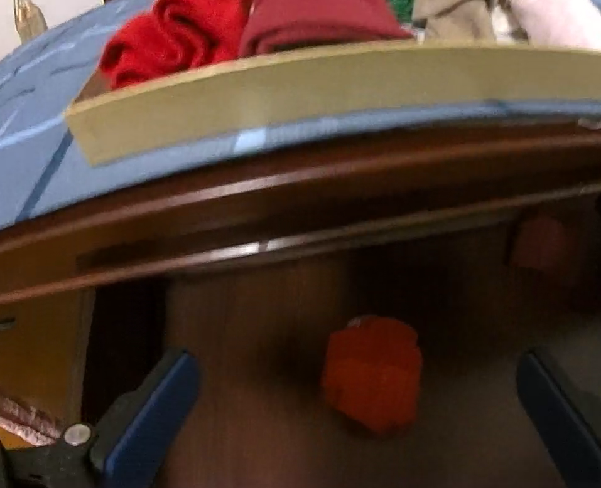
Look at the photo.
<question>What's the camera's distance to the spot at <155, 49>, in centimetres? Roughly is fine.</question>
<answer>14 centimetres</answer>
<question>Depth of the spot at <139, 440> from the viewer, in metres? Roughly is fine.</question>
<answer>0.07 metres</answer>
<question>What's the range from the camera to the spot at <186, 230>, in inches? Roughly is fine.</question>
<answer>6 inches</answer>
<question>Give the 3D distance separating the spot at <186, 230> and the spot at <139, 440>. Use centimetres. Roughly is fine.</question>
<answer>9 centimetres</answer>
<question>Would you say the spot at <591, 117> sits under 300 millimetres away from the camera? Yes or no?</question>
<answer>Yes</answer>
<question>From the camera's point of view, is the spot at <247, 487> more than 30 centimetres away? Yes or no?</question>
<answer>No</answer>
